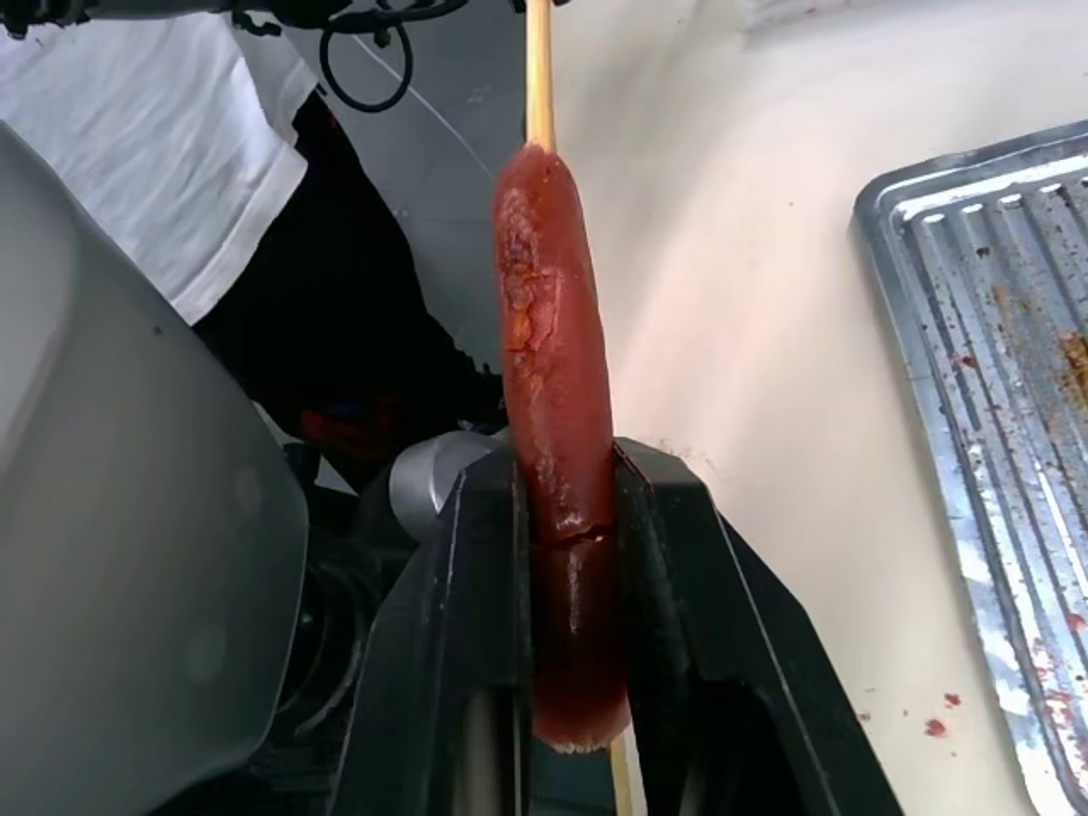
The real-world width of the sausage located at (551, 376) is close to 1.3 cm.
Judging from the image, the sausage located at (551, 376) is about 8.2 cm long.
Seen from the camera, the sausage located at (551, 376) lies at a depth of 8.5 cm.
